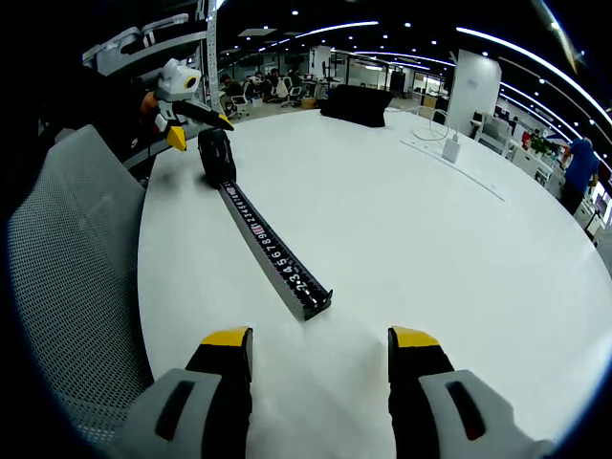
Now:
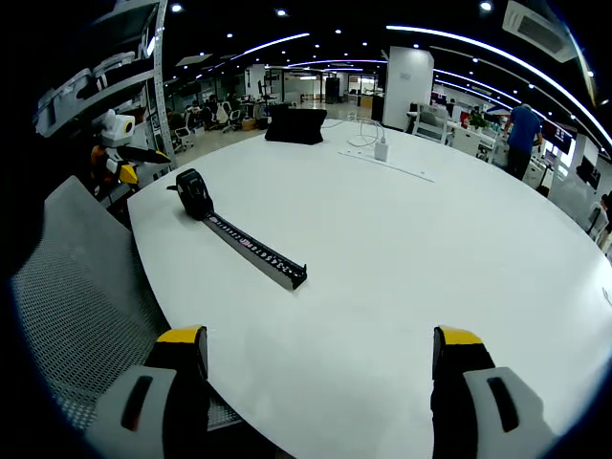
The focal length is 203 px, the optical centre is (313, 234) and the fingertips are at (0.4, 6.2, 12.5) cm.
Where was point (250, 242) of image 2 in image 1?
[264, 231]
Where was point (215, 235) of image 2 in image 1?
[227, 211]
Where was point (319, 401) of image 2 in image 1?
out of view
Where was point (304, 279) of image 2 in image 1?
[324, 308]
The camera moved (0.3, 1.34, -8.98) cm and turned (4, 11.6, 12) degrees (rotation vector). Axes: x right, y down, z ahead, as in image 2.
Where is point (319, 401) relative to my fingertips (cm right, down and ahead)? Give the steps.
Same point in image 1: out of view, so can't triangulate
Depth: about 13.5 cm
Right of the camera: about 0.5 cm
Down from the camera: about 14.7 cm
Offset = (right, down, depth) - fingertips = (0.5, 14.7, 13.5) - (0.4, 6.2, 12.5) = (0.1, 8.5, 1.0) cm
Between the fingers? no
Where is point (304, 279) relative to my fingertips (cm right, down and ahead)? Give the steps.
Same point in image 1: (324, 308)
Lens distortion: small
Corrected for the turn = (324, 308) rotated by (-4, -11.6, -12) degrees = (300, 325)
Disparity in y = 325 - 279 = 46 px
Pixels from centre = 325 - 234 = 91 px
Depth = (focal length * move down - pixels from centre * move ahead) / disparity = (203 * 1.34 - 91 * (-8.98)) / 46 = (272.02 - (-817.18)) / 46 = 1089.2 / 46 = 23.7 cm
Right of the camera = (x - centre x) * depth / focal length = (304 - 313) * 23.7 / 203 = -1.1 cm
Down from the camera = (y - centre y) * depth / focal length = (279 - 234) * 23.7 / 203 = 5.3 cm
Offset = (right, down, depth) - fingertips = (-1.1, 5.3, 23.7) - (0.4, 6.2, 12.5) = (-1.5, -0.9, 11.2) cm
Between the fingers? no
